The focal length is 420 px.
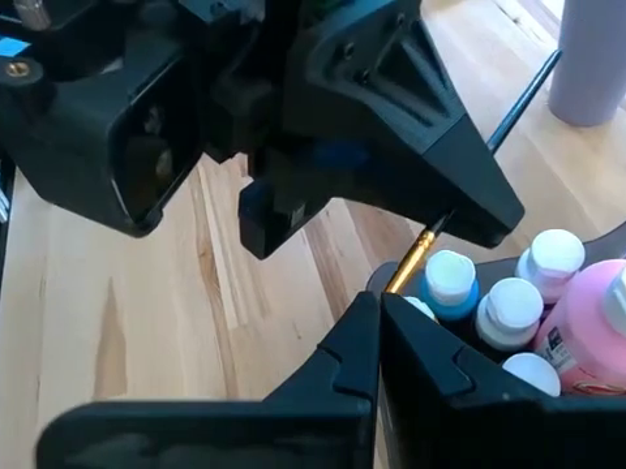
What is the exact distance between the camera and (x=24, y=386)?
0.388 meters

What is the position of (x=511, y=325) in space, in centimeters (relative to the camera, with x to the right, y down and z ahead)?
(10.0, 4.6, 20.6)

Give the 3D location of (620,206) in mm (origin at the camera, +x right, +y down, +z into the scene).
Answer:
(246, -22, 319)

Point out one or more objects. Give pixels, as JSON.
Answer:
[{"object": "brush", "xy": [403, 276]}, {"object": "dark handle", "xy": [527, 89]}]

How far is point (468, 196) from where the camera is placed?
0.399 feet

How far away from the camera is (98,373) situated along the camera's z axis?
37.4cm

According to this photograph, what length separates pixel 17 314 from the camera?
42.9 centimetres

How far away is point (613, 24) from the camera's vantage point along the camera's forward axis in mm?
270

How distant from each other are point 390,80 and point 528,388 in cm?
10.6

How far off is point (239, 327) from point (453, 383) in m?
0.316

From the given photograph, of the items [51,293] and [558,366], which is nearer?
[558,366]

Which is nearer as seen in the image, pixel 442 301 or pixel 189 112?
pixel 189 112

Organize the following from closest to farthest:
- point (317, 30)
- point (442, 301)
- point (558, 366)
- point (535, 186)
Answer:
point (317, 30) < point (558, 366) < point (442, 301) < point (535, 186)

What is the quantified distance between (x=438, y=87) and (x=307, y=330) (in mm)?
248

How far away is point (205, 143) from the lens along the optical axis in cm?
15.2

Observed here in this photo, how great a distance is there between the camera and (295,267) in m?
0.372

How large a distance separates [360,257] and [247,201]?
7.43 inches

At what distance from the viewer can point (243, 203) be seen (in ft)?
0.617
